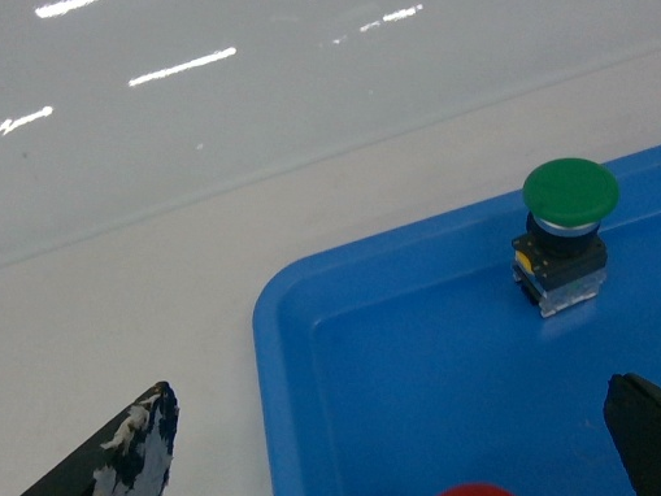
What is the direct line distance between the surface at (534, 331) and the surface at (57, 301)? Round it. 31 centimetres.
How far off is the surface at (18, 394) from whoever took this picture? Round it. 32 centimetres.
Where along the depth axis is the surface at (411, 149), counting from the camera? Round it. 38 centimetres.
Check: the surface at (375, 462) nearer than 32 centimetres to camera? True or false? True.
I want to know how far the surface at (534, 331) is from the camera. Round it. 26 centimetres.
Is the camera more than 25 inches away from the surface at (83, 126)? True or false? False.
